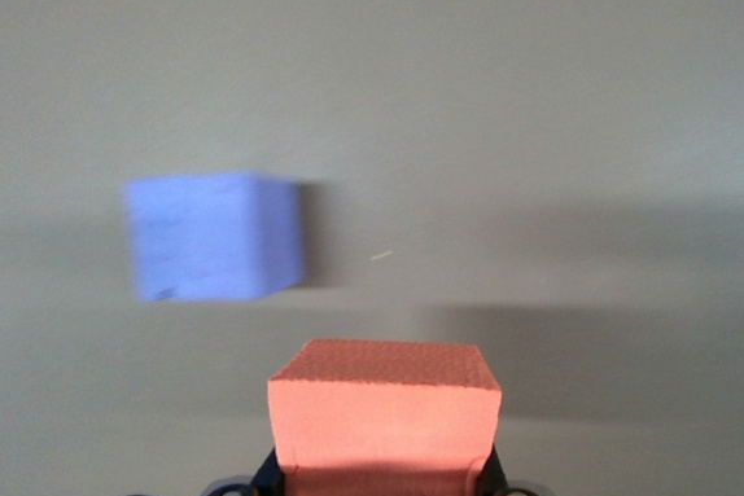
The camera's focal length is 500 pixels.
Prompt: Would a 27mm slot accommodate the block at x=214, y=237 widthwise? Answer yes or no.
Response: No.

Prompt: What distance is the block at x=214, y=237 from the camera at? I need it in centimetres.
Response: 22.7

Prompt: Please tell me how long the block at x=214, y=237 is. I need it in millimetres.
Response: 83

